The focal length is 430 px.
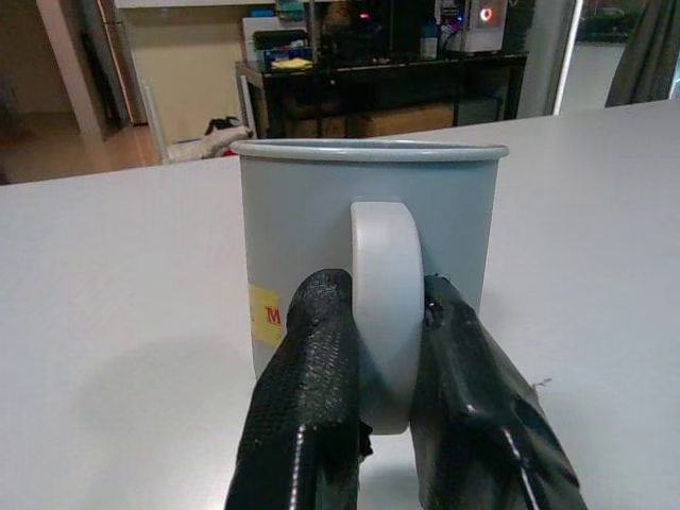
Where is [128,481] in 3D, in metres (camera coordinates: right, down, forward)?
(-0.098, 0.104, 0.196)

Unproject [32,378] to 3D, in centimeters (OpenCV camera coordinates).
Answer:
(-18.6, 7.5, 25.6)

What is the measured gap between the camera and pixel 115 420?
0.745ft

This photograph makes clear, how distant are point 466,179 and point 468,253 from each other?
0.02m

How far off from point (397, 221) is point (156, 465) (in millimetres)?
186

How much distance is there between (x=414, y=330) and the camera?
0.07m

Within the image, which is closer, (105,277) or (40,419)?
(40,419)

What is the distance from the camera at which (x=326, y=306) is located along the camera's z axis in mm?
74

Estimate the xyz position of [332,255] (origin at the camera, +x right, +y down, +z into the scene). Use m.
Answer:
(-0.003, 0.000, 0.107)

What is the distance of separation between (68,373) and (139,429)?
75 mm

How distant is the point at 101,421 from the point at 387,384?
0.699 feet

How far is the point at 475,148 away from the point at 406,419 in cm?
6.6

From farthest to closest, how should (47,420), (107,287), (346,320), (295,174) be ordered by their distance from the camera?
(107,287) > (47,420) > (295,174) > (346,320)

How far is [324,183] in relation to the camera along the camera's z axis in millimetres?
103

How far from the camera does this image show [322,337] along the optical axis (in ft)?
0.22

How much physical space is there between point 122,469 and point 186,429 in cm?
3.2

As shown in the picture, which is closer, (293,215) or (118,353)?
(293,215)

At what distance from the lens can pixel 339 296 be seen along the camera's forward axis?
0.08m

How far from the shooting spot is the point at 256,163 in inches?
4.46

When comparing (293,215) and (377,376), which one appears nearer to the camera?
(377,376)

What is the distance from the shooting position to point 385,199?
0.335 feet

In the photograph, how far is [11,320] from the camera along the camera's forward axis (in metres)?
0.31

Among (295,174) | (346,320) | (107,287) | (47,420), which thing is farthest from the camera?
(107,287)
